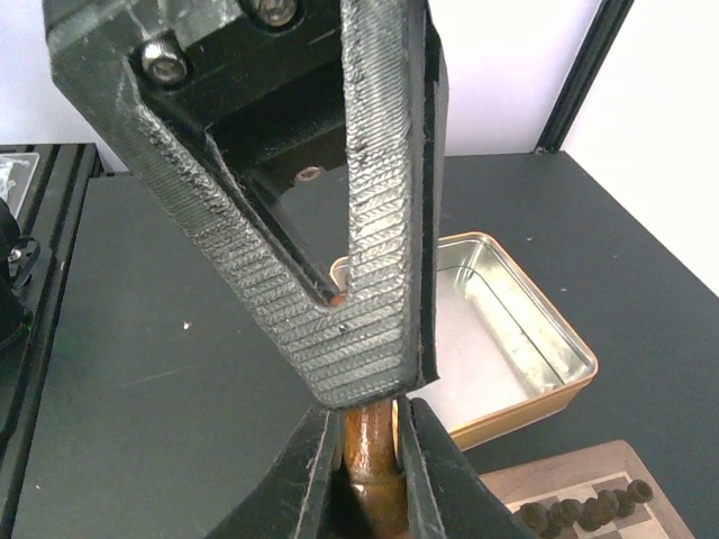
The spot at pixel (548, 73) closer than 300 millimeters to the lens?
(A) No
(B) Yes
A
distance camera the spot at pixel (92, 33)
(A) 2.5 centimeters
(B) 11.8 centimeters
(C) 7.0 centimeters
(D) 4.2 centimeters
C
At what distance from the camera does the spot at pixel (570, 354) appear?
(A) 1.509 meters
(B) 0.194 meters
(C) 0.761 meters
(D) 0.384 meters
D
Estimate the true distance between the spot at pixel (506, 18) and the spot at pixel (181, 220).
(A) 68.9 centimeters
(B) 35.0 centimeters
A
